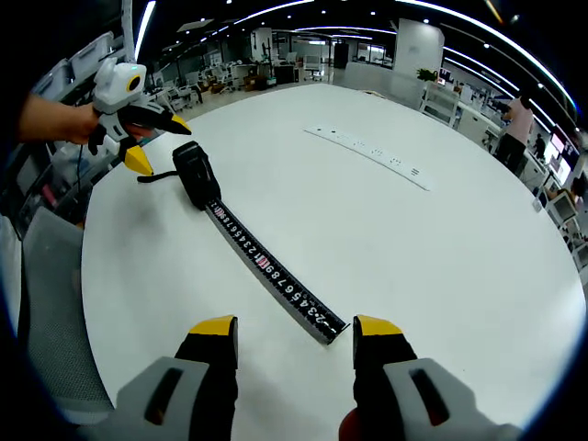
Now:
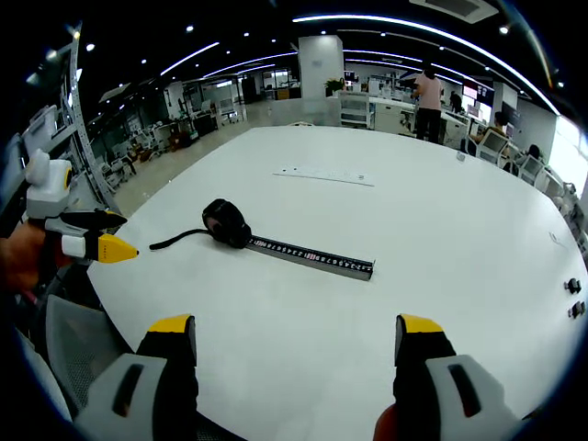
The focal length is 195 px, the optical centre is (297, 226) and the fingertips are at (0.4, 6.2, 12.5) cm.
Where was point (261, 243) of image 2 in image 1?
[221, 212]
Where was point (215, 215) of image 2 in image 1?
[176, 160]
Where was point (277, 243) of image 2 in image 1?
[237, 221]
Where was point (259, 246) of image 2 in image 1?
[215, 216]
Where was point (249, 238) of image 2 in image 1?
[214, 200]
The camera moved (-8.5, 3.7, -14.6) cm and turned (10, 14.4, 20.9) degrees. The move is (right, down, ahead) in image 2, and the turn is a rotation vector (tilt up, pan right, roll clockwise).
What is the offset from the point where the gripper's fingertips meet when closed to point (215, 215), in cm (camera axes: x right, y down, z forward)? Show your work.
Match in image 1: (176, 160)
Lens distortion: too large to triangulate
Depth ≈ 32.0 cm
Right of the camera ≈ -14.4 cm
Down from the camera ≈ -1.9 cm
Offset = (right, down, depth) - fingertips = (-14.4, -1.9, 32.0) - (0.4, 6.2, 12.5) = (-14.8, -8.1, 19.5) cm
Would closing now pinch that exact spot? no
